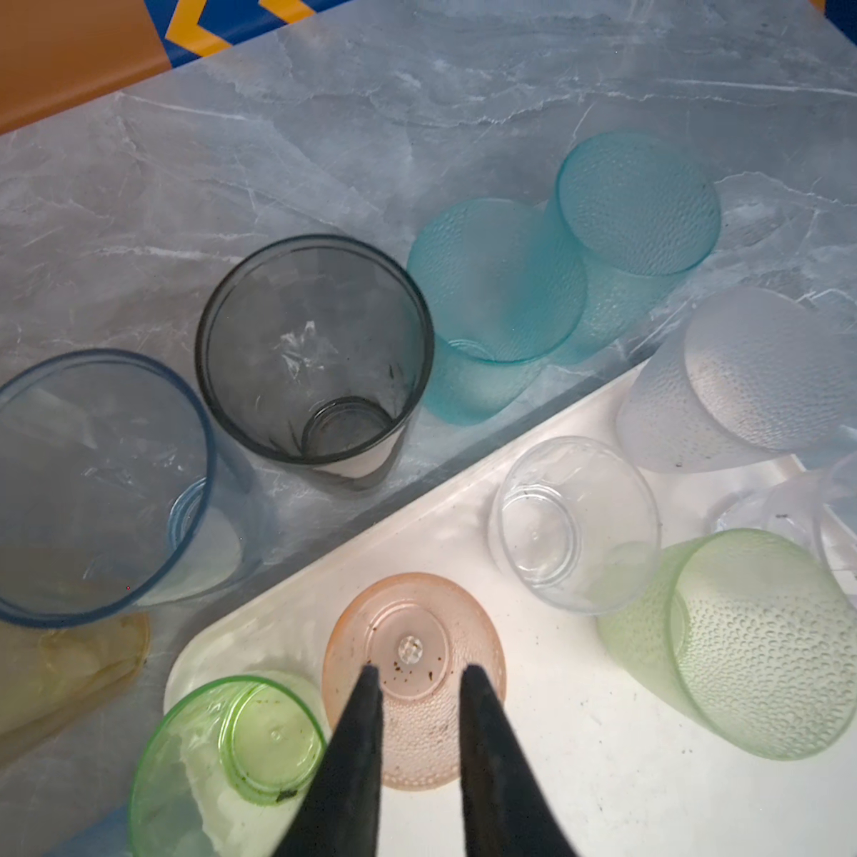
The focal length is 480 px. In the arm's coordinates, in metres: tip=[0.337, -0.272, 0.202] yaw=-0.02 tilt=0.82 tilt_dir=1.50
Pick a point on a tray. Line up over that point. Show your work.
Tray: pixel (647, 783)
Spot straight below the gripper: (405, 652)
Offset right in the image ≈ 0.131 m
Offset up in the image ≈ -0.067 m
Image right, in the arm's axes = (cos(yaw), sin(yaw)) = (cos(-0.02), sin(-0.02)) = (1.000, -0.020)
Image up, in the arm's axes = (-sin(yaw), cos(yaw)) = (0.020, 1.000)
Move = offset right * image right + offset up * image up = 0.131 * (1.000, -0.020) + (-0.067) * (0.020, 1.000) = (0.130, -0.070) m
Target = tip + move = (0.337, -0.272) + (0.130, -0.070) = (0.467, -0.342) m
Distance to move = sqrt(0.130^2 + (-0.070)^2) = 0.148 m
Lined up before the move (within 0.02 m)? 0.148 >= 0.02, so no
